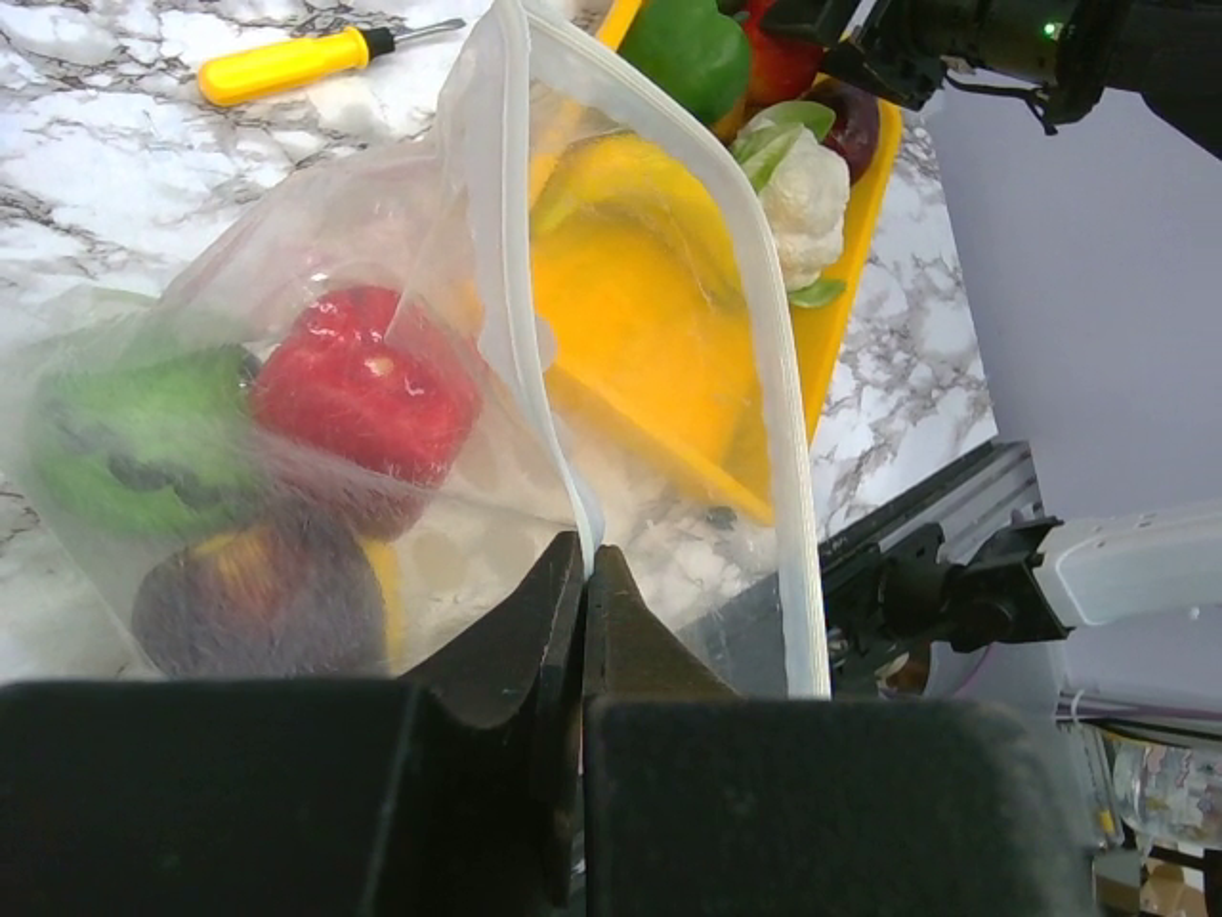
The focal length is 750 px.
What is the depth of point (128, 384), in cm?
28.6
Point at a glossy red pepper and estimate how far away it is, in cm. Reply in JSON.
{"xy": [783, 62], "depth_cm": 48.9}
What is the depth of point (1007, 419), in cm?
80.7
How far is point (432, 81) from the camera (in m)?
0.41
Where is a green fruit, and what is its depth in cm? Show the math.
Location: (142, 449)
Edge pixels: (37, 470), (248, 434)
Apparent size = sqrt((248 - 37)^2 + (470 - 434)^2) = 214 px
True size: about 8.4 cm
Depth = focal length * true size / apparent size = 750 * 8.4 / 214 = 29.4 cm
